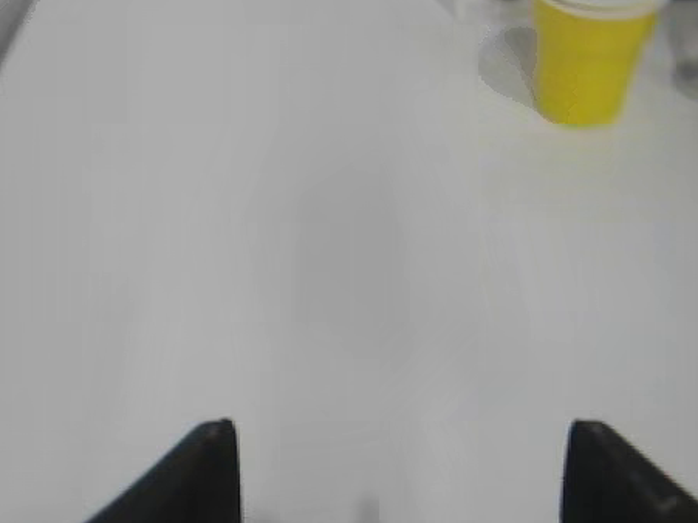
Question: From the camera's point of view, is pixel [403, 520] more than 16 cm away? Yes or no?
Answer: Yes

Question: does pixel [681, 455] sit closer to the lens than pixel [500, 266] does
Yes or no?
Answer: Yes

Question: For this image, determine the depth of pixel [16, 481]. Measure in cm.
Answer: Estimated at 31.0 cm.

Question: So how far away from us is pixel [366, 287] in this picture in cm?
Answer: Looks like 36.1 cm.

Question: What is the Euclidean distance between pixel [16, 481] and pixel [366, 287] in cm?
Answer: Somewhere around 16.7 cm.

